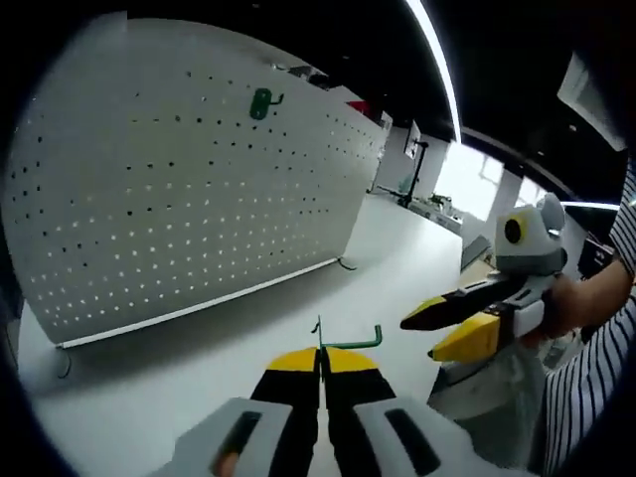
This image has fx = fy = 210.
Prompt: Along the optical axis, what's the offset from pixel (216, 403) to pixel (447, 279)?
Response: 0.493 metres

Prompt: Is pixel (227, 370) out past 0.49 metres from the camera? Answer yes or no.
Response: No

Prompt: What depth would a depth sensor at the camera report for pixel (462, 147)?
Response: 3.946 metres

